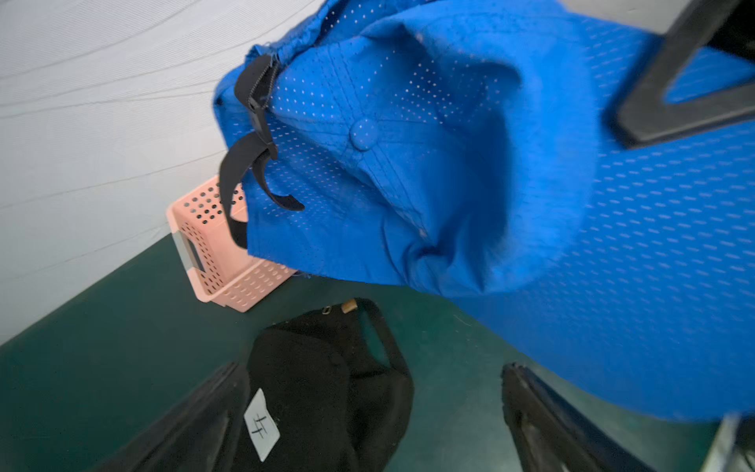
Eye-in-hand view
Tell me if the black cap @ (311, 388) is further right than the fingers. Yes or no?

No.

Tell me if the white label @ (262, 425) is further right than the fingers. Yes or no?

No.

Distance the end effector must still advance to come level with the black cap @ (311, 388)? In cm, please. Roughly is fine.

11

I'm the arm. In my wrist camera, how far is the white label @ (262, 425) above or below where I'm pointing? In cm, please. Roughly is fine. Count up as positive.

-20

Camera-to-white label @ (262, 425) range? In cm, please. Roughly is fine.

27

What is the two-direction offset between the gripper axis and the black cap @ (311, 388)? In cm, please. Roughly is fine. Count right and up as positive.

(-6, -17)

